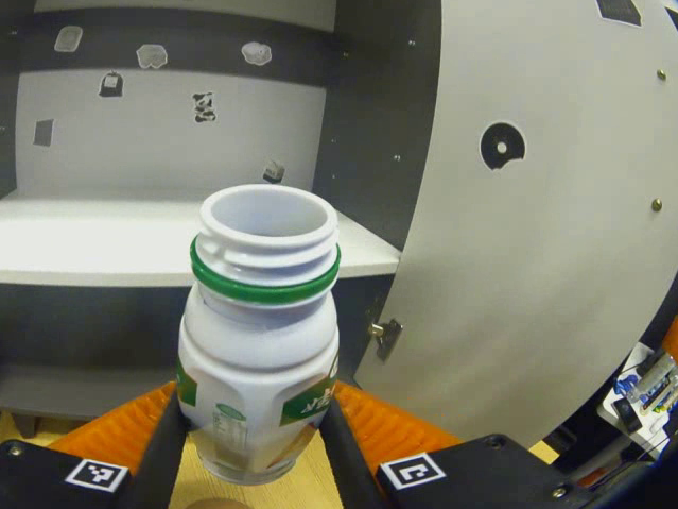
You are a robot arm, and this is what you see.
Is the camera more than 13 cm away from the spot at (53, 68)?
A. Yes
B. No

A

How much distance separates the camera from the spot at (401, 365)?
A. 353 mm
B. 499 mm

A

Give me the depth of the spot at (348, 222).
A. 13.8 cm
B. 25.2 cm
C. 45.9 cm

C

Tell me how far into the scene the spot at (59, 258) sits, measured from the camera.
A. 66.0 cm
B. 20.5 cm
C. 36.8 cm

B

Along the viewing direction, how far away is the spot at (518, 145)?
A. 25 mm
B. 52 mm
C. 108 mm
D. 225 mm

D

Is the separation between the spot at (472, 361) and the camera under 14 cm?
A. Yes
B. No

B

